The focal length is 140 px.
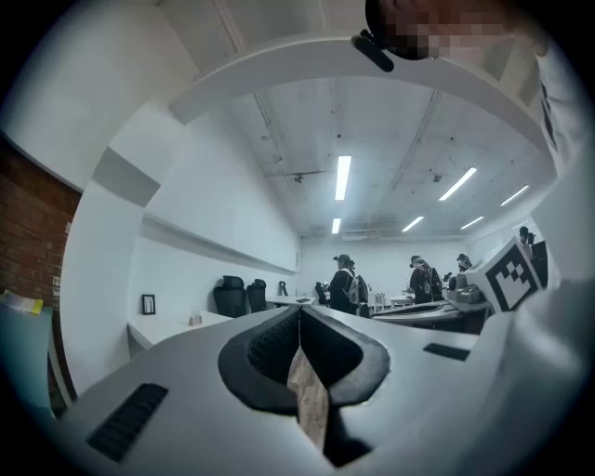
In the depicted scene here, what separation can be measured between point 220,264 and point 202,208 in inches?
29.90

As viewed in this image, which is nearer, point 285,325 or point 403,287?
point 285,325

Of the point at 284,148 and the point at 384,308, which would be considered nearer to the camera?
the point at 284,148

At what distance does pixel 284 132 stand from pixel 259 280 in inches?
95.89

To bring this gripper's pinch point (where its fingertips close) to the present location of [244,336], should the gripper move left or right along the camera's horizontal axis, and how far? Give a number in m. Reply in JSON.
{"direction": "left", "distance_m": 0.037}

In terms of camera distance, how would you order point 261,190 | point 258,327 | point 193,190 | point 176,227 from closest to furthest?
point 258,327 < point 176,227 < point 193,190 < point 261,190

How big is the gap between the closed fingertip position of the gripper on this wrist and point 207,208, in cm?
149.9

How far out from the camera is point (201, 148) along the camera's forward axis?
3.551 ft

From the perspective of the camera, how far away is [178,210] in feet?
3.02

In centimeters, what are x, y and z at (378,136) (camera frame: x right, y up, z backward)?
(139.0, 176.9, -193.8)

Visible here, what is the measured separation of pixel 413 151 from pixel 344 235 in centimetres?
352.4

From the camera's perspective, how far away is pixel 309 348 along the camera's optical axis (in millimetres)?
88

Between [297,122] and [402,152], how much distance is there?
6.864 ft

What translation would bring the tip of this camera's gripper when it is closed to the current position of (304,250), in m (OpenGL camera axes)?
(0.203, -0.452, -5.269)

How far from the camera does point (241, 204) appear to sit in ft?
6.04

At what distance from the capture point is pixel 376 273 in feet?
15.33

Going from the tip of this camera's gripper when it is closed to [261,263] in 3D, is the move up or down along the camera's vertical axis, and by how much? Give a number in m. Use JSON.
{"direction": "down", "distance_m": 0.473}

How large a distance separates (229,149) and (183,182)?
0.89 metres

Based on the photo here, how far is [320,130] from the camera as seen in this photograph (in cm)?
186.5

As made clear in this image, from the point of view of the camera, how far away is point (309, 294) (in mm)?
4759

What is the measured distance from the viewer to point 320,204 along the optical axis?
3848mm

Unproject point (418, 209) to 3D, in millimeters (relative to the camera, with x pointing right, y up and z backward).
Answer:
(4041, 942, -3852)

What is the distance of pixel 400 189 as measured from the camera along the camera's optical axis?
3.12 m

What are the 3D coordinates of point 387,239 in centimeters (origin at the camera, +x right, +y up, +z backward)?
(349.3, -7.6, -503.6)

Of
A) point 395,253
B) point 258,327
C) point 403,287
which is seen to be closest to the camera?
point 258,327

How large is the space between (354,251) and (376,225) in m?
1.29

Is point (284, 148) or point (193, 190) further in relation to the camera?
point (284, 148)
